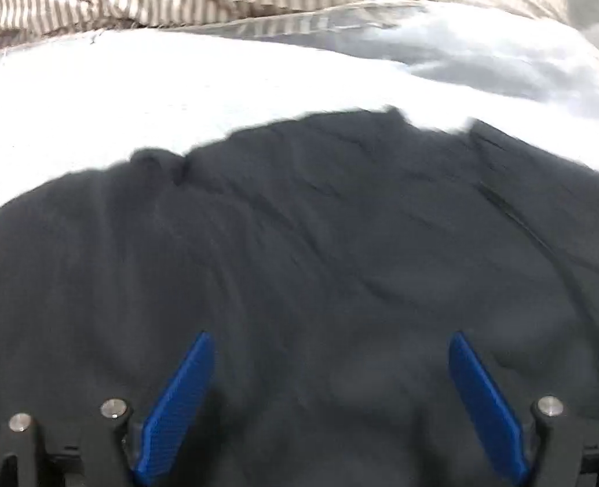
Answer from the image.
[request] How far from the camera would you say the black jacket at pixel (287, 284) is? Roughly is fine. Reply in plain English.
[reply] The estimated depth of the black jacket at pixel (287, 284) from the camera is 18 cm.
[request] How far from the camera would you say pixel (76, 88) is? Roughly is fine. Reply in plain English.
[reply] The estimated depth of pixel (76, 88) from the camera is 39 cm.
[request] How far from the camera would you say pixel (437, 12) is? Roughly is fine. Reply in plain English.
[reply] The estimated depth of pixel (437, 12) from the camera is 49 cm.
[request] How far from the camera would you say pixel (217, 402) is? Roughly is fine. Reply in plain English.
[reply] The estimated depth of pixel (217, 402) from the camera is 14 cm.
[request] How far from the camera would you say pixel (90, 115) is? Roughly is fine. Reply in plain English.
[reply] The estimated depth of pixel (90, 115) from the camera is 35 cm.
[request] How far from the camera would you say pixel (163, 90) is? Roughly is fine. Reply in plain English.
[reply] The estimated depth of pixel (163, 90) from the camera is 39 cm.
